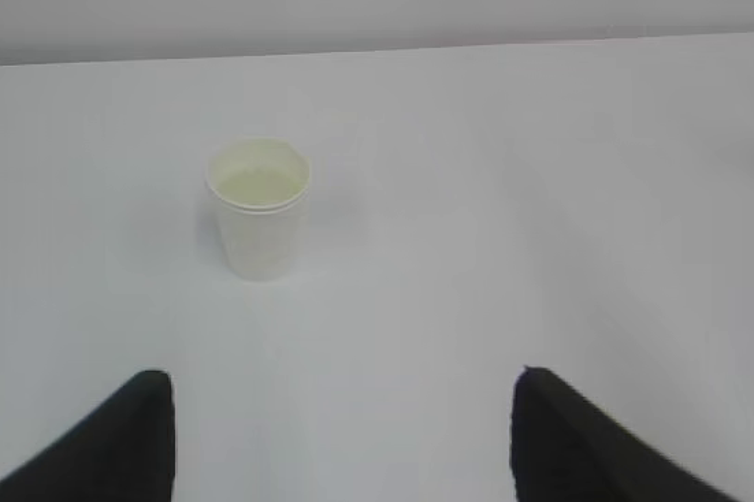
From the camera, how far is the paper cup at (x=259, y=208) (centimeters)? Just the number. -> 42.0
How far do I need to slide sideways to line up with the paper cup at (x=259, y=208) (centimeters)? Just the number. Count right as positive. -> -4.9
